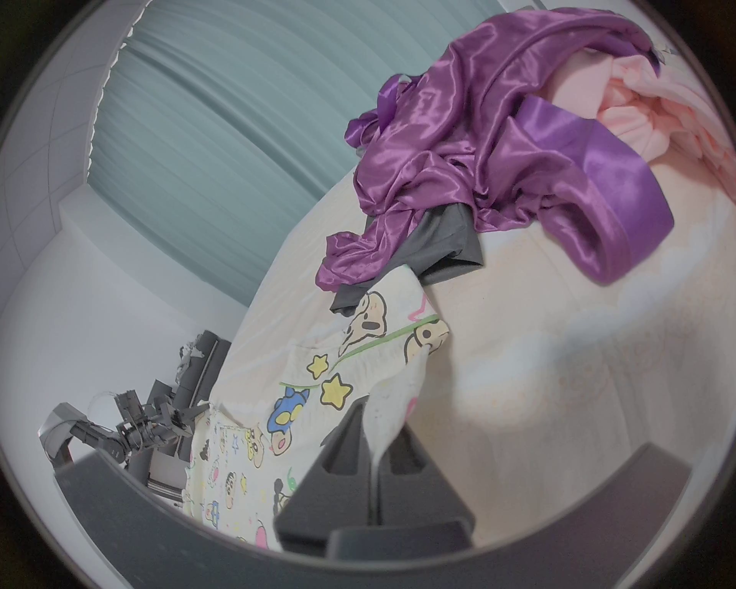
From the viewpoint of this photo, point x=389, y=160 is 142 mm away.
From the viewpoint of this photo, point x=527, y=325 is 74 mm away.
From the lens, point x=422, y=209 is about 132 mm away.
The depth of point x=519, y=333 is 75 mm.
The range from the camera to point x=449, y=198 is 111 mm.
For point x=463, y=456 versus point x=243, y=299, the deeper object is point x=243, y=299.
